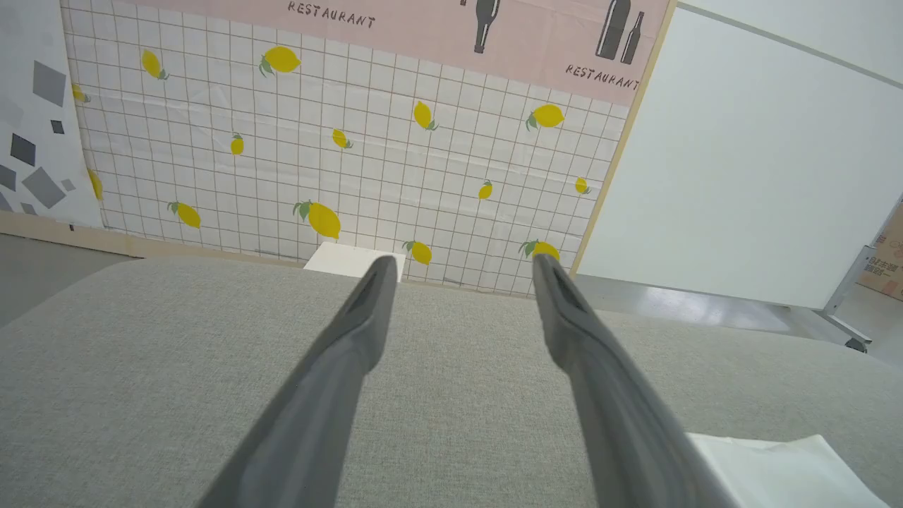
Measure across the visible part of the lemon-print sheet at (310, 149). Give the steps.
Physical size ≈ 122.0 cm
Opposite edges: (77, 110), (597, 197)
Size in pixels = sqrt((597 - 77)^2 + (197 - 110)^2) = 527 px
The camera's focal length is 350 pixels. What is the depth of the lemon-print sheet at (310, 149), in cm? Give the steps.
Distance = focal length * physical size / size in pixels = 350 * 122.0 / 527 = 81.0 cm
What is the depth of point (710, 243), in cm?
112.1
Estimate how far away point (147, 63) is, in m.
0.707
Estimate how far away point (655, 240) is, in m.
1.109
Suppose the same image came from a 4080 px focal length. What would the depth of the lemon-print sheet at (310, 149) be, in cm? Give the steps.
Distance = focal length * physical size / size in pixels = 4080 * 122.0 / 527 = 944.5 cm
